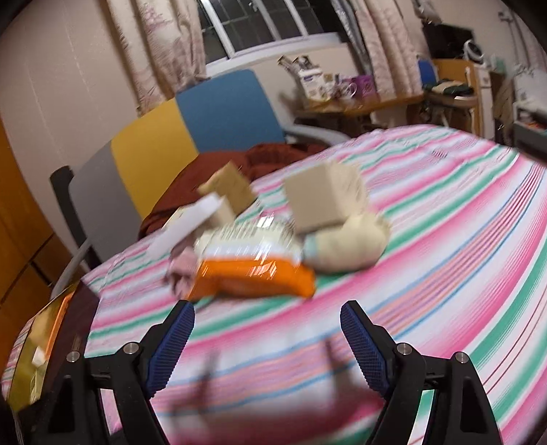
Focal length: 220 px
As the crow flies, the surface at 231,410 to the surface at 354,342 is 10 cm.
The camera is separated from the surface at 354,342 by 9 cm.
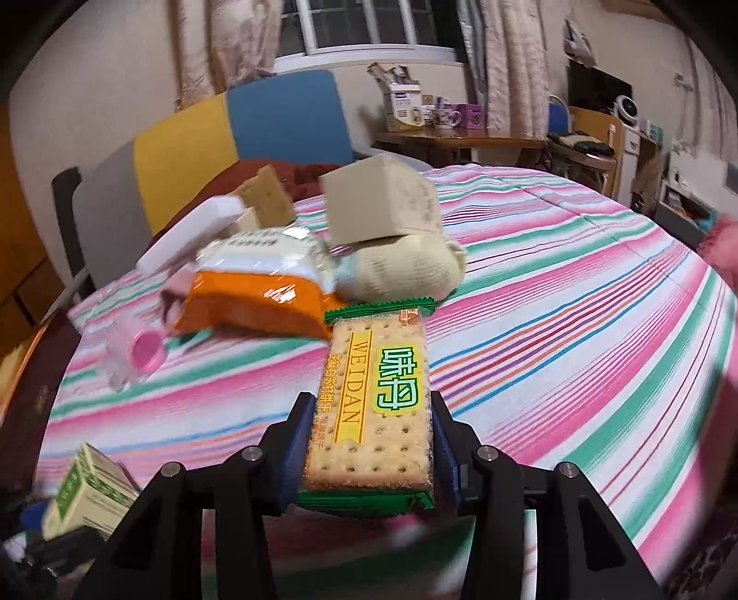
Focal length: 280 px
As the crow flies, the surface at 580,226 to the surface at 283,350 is 33 cm.
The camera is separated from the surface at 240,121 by 66 cm.
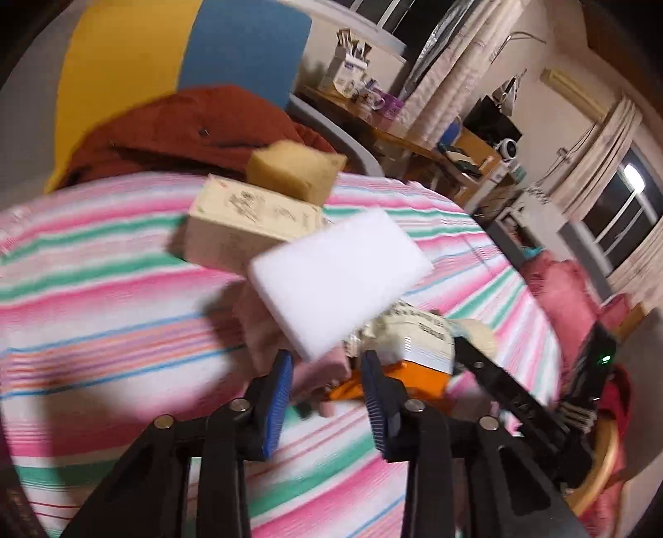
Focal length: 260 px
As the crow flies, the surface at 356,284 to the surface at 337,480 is 12 cm.
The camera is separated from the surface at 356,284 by 13 cm.
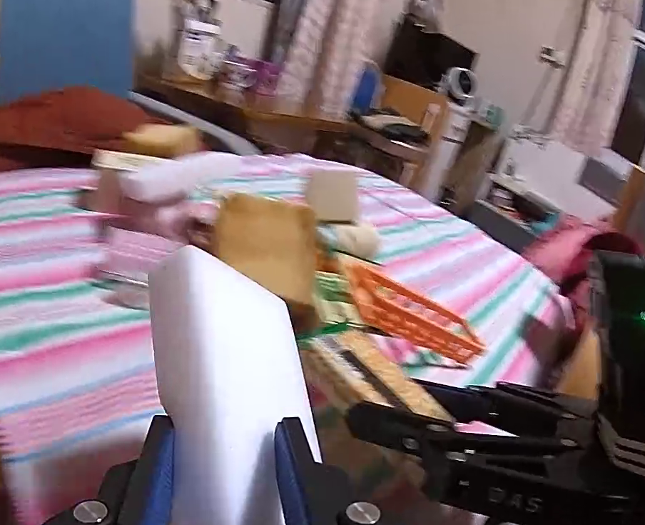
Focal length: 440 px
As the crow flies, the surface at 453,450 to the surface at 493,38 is 317 cm.
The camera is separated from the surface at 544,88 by 257 cm.
